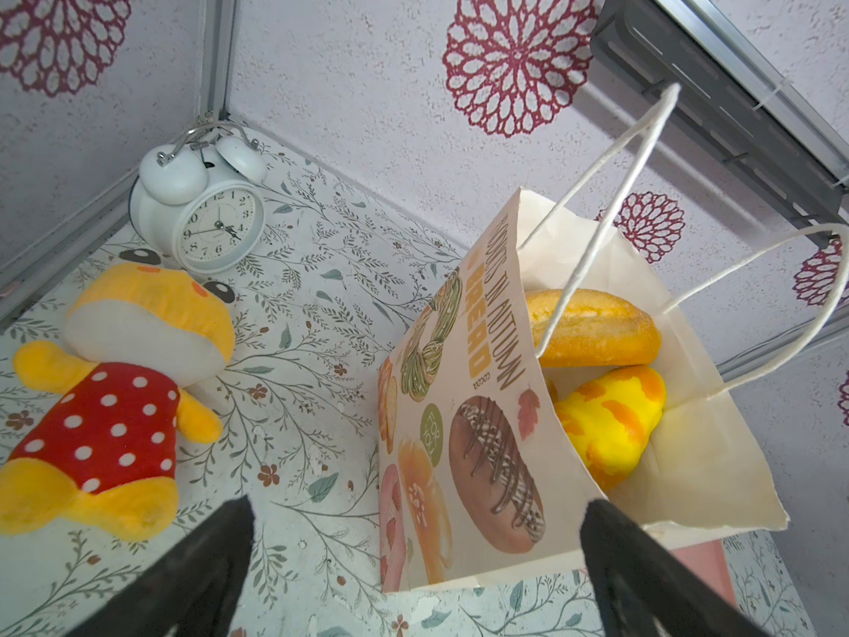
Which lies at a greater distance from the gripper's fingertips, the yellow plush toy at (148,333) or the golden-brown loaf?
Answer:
yellow plush toy
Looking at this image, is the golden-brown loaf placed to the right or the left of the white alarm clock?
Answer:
right
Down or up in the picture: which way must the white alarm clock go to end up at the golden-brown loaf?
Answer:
down
